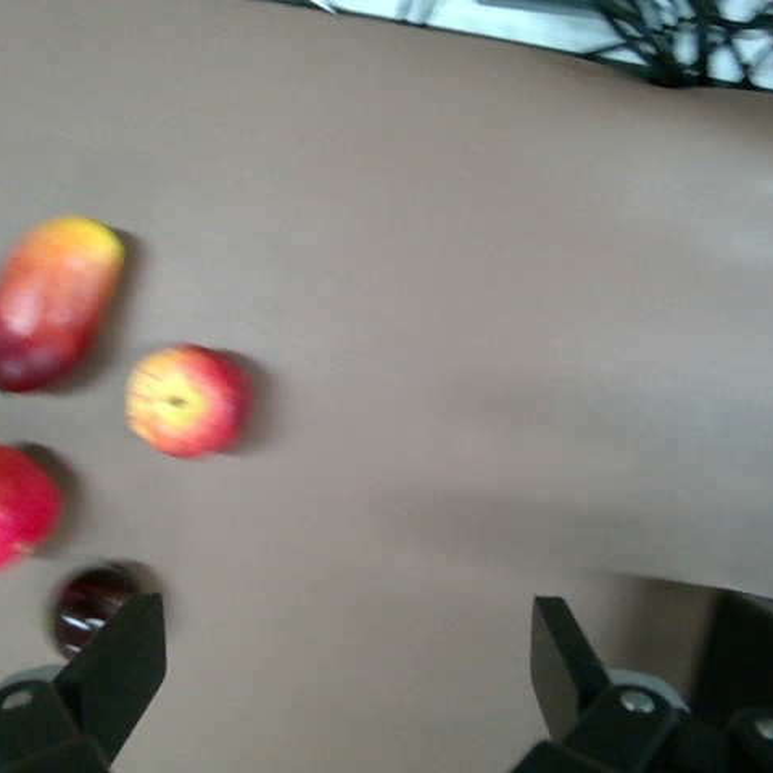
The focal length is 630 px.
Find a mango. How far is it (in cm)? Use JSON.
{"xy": [49, 305], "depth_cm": 37.3}
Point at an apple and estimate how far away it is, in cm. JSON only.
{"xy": [190, 401], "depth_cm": 36.2}
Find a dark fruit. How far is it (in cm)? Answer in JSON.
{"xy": [94, 601], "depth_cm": 38.5}
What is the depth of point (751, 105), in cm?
41.4
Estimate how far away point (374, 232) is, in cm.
41.9
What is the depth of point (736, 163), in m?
0.416
